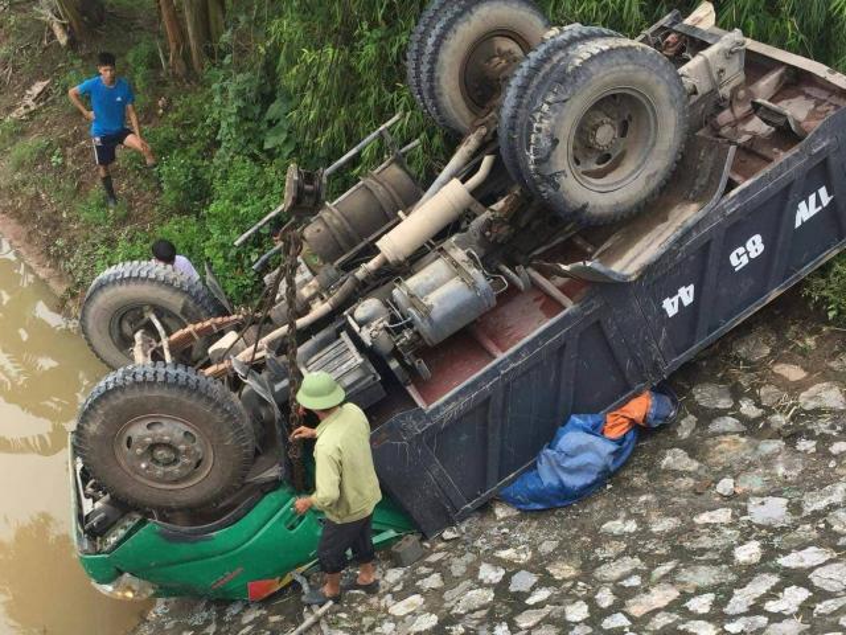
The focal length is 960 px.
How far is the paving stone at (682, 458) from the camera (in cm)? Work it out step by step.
Endpoints: (660, 461), (700, 465)
Physical size ~ 21.9 cm
Apparent size = sqrt((700 - 660)**2 + (465 - 461)**2) = 40 px
Distance from the camera = focal length * physical size / apparent size = 960 * 21.9 / 40 = 525.6 cm
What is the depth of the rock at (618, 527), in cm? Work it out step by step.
Endpoints: (600, 528), (637, 525)
Physical size ~ 19.3 cm
Apparent size = sqrt((637 - 600)**2 + (528 - 525)**2) = 37 px
Distance from the camera = focal length * physical size / apparent size = 960 * 19.3 / 37 = 500.8 cm
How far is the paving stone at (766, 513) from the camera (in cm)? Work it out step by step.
Endpoints: (747, 513), (789, 513)
Physical size ~ 20.2 cm
Apparent size = 789 - 747 = 42 px
Distance from the camera = focal length * physical size / apparent size = 960 * 20.2 / 42 = 461.7 cm
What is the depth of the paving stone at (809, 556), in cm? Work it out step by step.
Endpoints: (779, 564), (833, 551)
Physical size ~ 24.2 cm
Apparent size = sqrt((833 - 779)**2 + (564 - 551)**2) = 56 px
Distance from the camera = focal length * physical size / apparent size = 960 * 24.2 / 56 = 414.9 cm
